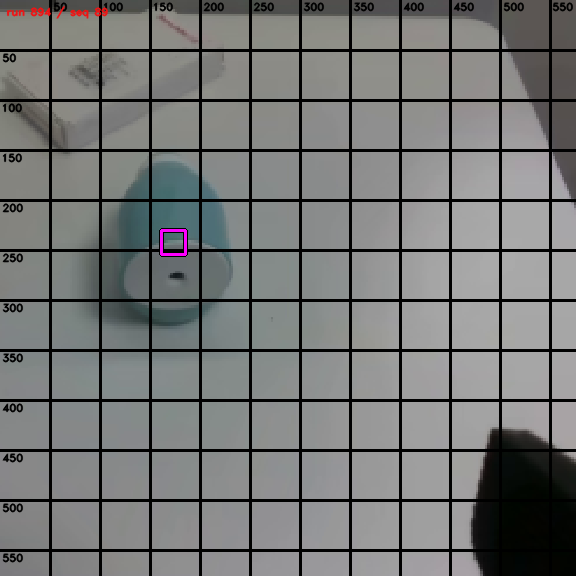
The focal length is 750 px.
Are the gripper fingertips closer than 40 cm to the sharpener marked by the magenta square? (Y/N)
Y.
